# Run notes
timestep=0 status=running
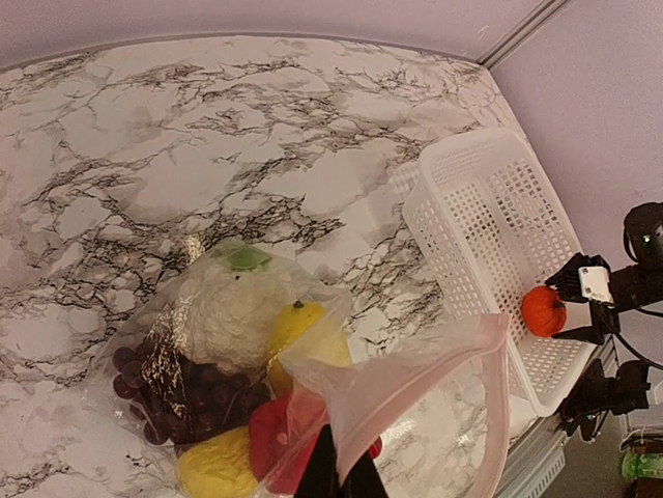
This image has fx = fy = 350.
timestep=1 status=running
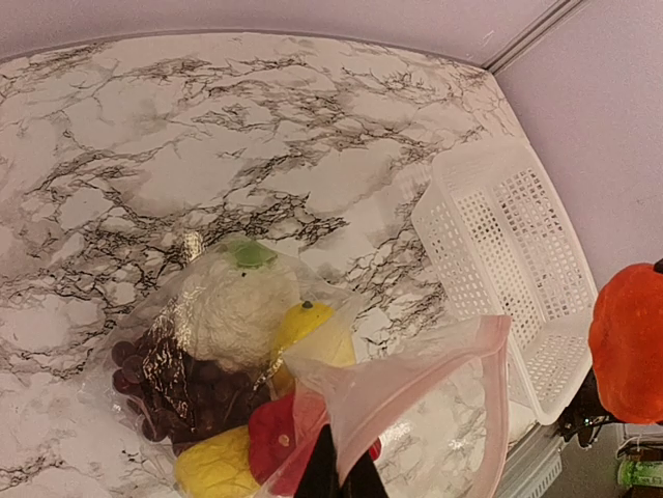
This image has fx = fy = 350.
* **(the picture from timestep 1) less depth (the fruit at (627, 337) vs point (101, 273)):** the fruit at (627, 337)
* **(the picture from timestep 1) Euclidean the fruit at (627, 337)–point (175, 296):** 32.5cm
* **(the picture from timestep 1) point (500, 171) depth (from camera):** 51.5cm
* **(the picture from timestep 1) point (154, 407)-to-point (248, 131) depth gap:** 15.8cm
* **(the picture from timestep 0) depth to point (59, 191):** 27.8cm
